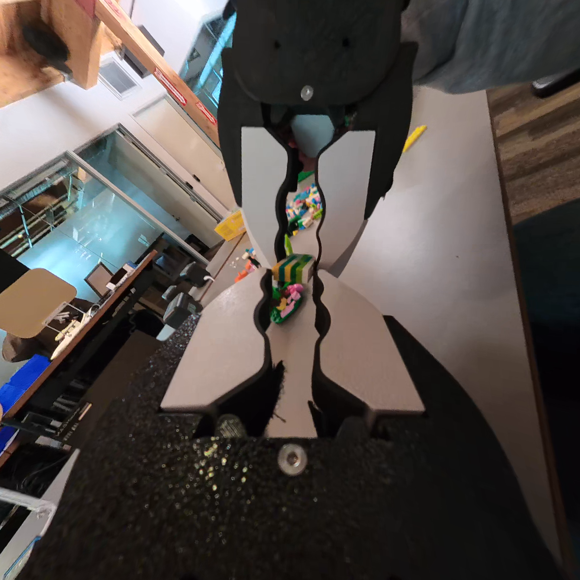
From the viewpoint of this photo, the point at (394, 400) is 6 centimetres away.
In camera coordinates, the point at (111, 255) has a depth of 351 centimetres.
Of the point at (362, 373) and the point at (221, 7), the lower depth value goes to the point at (362, 373).
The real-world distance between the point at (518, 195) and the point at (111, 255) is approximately 432 centimetres.
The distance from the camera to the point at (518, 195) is 102 centimetres.
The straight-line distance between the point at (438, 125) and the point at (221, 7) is 571 centimetres.
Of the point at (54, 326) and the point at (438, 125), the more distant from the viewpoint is the point at (54, 326).
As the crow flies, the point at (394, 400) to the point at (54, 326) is 194 centimetres.
